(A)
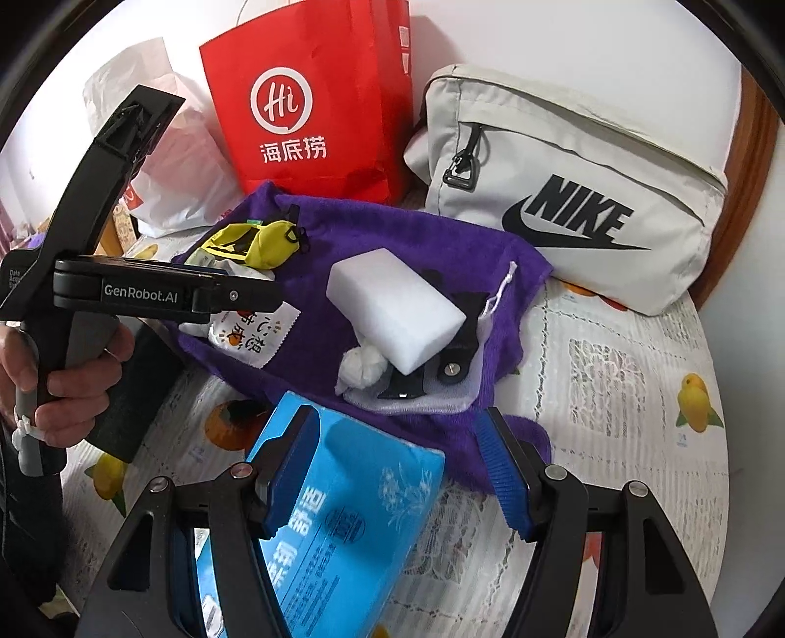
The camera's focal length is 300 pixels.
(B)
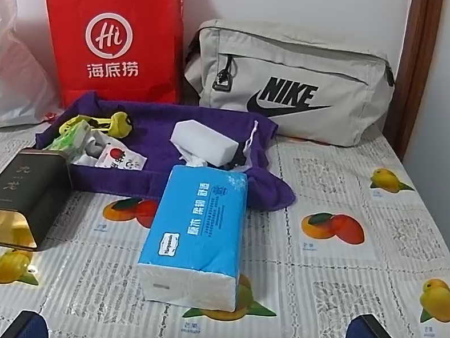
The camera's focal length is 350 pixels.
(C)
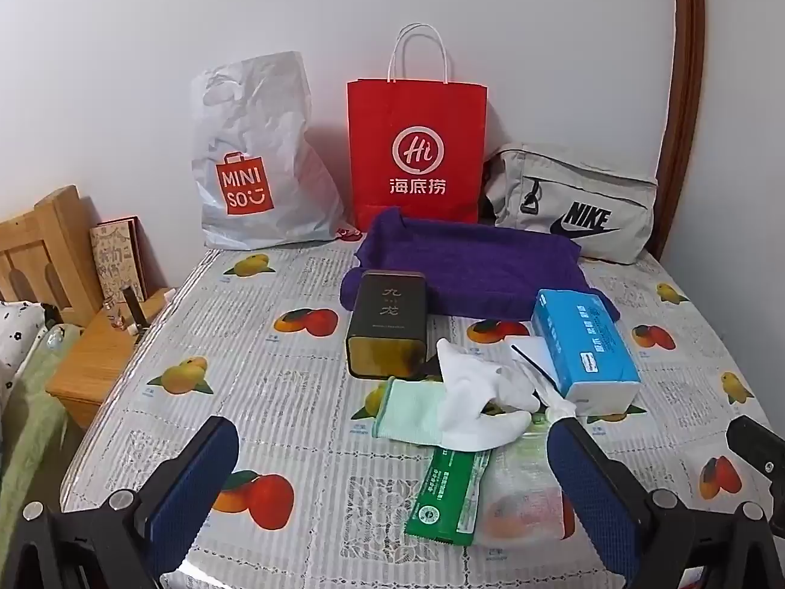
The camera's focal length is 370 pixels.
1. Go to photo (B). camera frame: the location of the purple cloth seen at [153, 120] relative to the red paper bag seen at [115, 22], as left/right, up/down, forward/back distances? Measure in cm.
6.3 right; 16.1 down; 7.7 forward
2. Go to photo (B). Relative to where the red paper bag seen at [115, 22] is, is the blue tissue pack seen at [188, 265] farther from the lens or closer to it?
closer
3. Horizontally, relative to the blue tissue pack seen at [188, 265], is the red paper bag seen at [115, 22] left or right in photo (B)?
left
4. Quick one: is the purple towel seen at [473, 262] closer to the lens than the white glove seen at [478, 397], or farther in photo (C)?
farther
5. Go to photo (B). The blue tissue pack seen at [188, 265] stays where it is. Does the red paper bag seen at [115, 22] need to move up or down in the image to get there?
down
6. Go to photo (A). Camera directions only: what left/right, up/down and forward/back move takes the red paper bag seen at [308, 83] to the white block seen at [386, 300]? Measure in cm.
8.3 right; 23.4 down; 3.1 back
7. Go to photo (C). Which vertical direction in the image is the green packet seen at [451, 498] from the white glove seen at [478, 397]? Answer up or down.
down
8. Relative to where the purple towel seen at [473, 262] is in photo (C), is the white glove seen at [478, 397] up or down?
down
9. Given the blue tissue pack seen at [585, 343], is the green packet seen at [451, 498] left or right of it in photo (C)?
left
